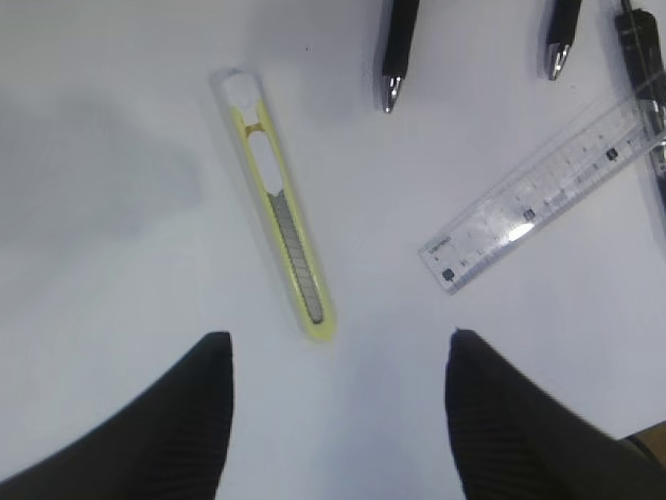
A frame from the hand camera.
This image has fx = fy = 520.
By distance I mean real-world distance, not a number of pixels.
Going straight from the spot at pixel x=80, y=397 to the spot at pixel x=144, y=464 covers 19.9cm.
From the lens, the spot at pixel x=312, y=173 is about 24.3cm away.
The camera is separated from the spot at pixel x=80, y=397 by 24.3cm.
The spot at pixel x=60, y=428 sits 24.4cm from the camera.
The spot at pixel x=348, y=158 lies at a distance from the spot at pixel x=661, y=179 of about 16.5cm.
Of the spot at pixel x=171, y=312 and the spot at pixel x=144, y=464, the one nearer the lens is the spot at pixel x=144, y=464.
